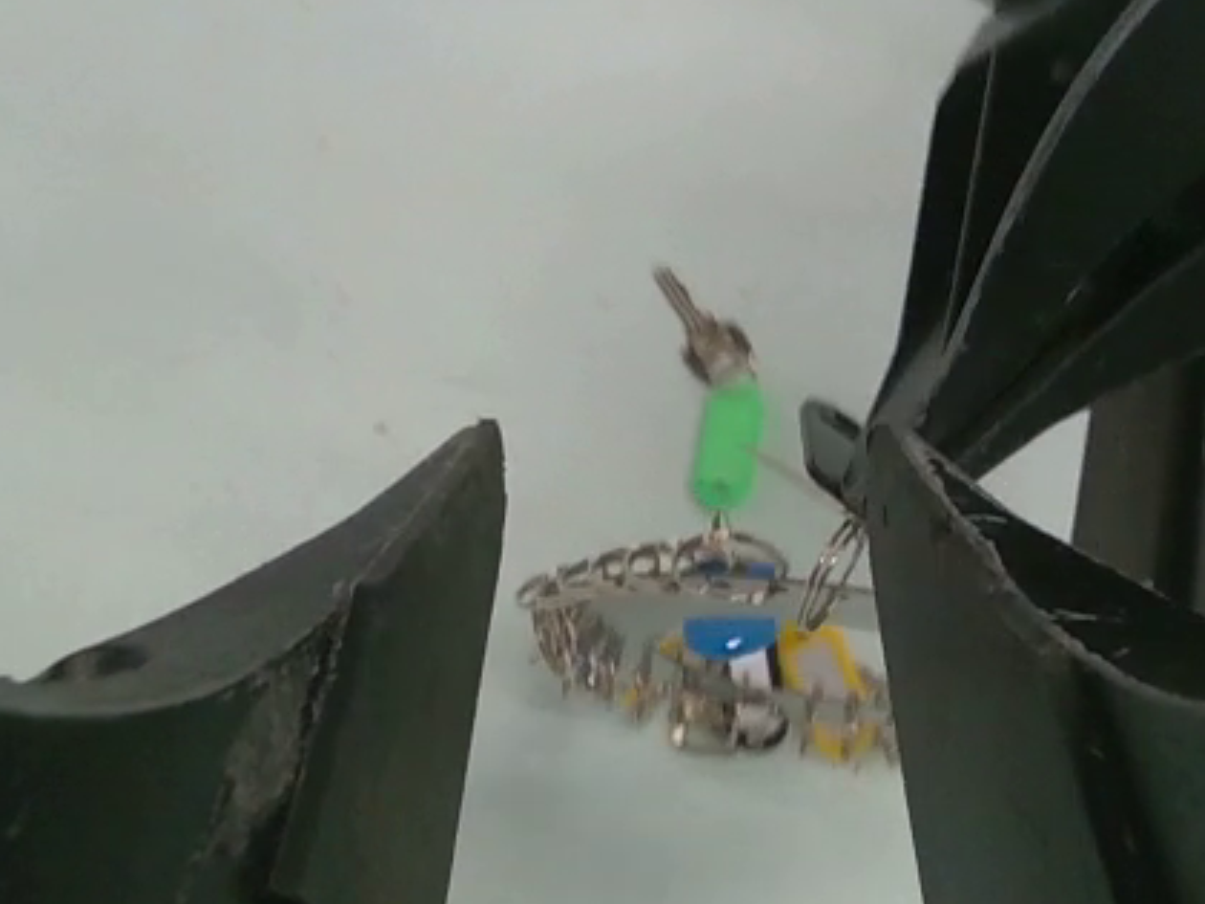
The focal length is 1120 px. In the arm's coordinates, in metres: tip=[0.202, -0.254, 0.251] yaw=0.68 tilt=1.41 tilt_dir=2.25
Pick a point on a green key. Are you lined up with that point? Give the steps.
Green key: at (724, 474)
Spot straight below the gripper: (696, 750)
Offset right in the picture ≈ 0.010 m
Offset up in the picture ≈ 0.092 m
Picture right, in the arm's axes = (cos(yaw), sin(yaw)) = (cos(0.68), sin(0.68)) = (0.778, 0.629)
Picture up, in the arm's axes = (-sin(yaw), cos(yaw)) = (-0.629, 0.778)
Move = offset right · picture right + offset up · picture up = 0.010 · (0.778, 0.629) + 0.092 · (-0.629, 0.778) = (-0.050, 0.078) m
Target = tip + move = (0.202, -0.254) + (-0.050, 0.078) = (0.152, -0.176) m
Length of the move = √((-0.050)² + 0.078²) = 0.093 m
Lined up (within 0.02 m)? 0.093 ≥ 0.02, so no
